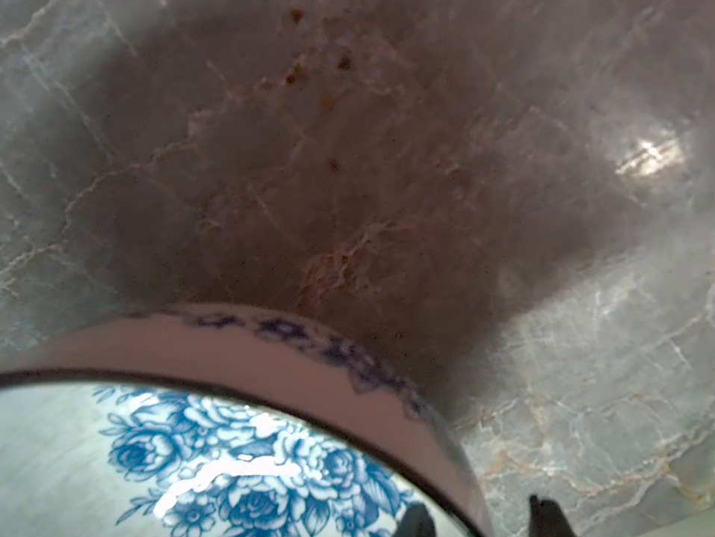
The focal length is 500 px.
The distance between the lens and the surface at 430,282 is 124 millimetres.
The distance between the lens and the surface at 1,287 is 151 millimetres.
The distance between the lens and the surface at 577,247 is 111 millimetres.
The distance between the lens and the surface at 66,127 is 126 millimetres.
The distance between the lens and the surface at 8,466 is 133 millimetres.
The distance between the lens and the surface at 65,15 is 115 millimetres.
